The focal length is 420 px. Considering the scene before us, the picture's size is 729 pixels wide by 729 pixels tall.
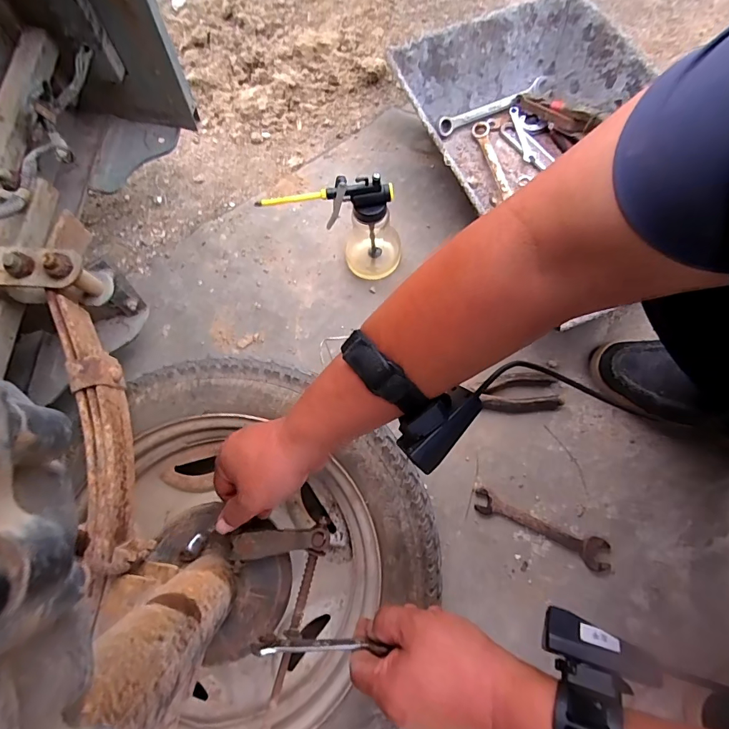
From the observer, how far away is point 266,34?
2.463 feet

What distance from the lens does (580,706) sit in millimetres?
249

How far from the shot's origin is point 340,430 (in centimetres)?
30.7

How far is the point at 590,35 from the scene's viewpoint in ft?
1.95

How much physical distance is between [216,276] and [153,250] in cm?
11.9

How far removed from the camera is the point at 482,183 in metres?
0.63

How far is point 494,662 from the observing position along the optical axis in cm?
28.3

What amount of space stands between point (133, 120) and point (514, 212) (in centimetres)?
59.2

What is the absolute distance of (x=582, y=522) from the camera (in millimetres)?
496

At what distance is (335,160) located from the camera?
0.67 meters

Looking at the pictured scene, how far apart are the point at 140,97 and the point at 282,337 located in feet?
1.17

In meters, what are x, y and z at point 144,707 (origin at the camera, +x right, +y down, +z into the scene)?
(-0.103, 0.161, 0.195)

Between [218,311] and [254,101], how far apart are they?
0.39 meters

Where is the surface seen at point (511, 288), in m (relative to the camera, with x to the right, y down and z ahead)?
(0.082, -0.043, 0.231)

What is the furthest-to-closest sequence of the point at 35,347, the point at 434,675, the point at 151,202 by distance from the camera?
the point at 151,202
the point at 35,347
the point at 434,675

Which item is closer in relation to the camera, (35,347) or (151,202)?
(35,347)

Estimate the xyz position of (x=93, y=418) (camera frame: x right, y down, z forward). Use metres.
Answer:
(-0.221, 0.044, 0.339)

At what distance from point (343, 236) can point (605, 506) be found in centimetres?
49.5

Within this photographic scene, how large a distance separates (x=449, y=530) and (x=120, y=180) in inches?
24.52

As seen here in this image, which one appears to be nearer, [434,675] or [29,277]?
[434,675]

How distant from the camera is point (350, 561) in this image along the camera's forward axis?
1.485ft

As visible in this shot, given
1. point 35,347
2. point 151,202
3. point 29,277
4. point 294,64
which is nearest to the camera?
point 29,277

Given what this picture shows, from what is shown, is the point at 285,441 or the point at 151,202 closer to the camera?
the point at 285,441
